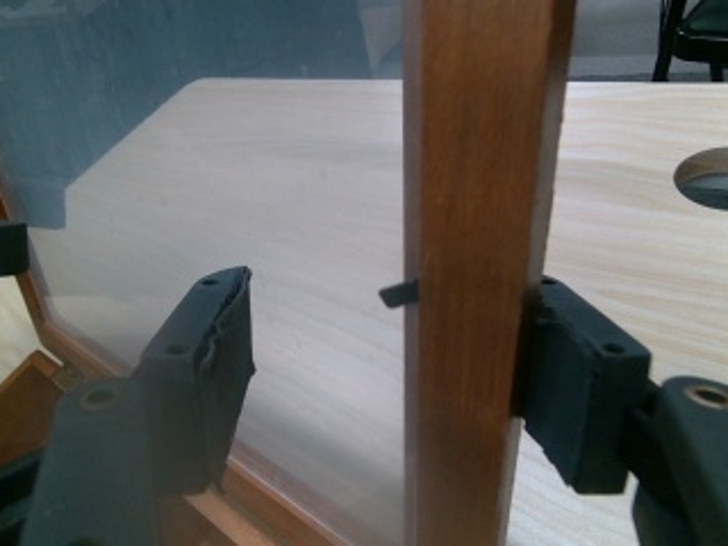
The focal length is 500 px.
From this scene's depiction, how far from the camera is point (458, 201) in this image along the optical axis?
6.9 cm

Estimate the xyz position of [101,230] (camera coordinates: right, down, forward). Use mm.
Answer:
(-104, -17, 189)

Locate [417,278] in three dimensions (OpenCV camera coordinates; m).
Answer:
(0.008, 0.001, 0.078)

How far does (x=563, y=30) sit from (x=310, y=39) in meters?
0.04

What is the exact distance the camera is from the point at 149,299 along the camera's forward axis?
183 millimetres

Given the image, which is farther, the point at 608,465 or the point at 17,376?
the point at 17,376

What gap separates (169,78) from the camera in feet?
0.38

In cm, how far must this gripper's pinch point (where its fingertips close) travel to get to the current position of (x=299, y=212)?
2.9

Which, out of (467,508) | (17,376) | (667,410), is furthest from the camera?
(17,376)

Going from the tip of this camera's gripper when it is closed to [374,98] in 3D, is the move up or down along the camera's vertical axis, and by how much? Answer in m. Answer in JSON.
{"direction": "up", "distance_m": 0.033}

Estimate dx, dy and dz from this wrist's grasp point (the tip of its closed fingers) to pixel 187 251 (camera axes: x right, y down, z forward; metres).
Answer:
(-0.057, -0.013, 0.040)

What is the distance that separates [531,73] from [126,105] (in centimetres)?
12.9

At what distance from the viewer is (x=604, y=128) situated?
0.32 m

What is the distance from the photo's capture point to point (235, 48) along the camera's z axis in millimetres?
92

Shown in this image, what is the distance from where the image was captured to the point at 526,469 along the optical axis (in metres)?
0.20

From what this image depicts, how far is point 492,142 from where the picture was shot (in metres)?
0.06

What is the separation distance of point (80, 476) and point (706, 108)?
36.3 cm

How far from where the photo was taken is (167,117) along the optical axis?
128 mm

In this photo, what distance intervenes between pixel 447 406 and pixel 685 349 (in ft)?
0.59

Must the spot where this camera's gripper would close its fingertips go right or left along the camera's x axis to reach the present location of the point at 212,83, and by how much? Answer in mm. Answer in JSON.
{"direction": "left", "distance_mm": 33}

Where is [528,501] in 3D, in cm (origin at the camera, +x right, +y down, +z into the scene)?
(6.3, 8.8, 19.4)

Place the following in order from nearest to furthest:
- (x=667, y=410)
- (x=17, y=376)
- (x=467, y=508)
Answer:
(x=667, y=410) < (x=467, y=508) < (x=17, y=376)

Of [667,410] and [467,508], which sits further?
[467,508]

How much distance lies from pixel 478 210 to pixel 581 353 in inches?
1.04

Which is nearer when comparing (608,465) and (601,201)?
(608,465)

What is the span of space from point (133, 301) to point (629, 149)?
11.16 inches

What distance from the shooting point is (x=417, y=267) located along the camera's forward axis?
77mm
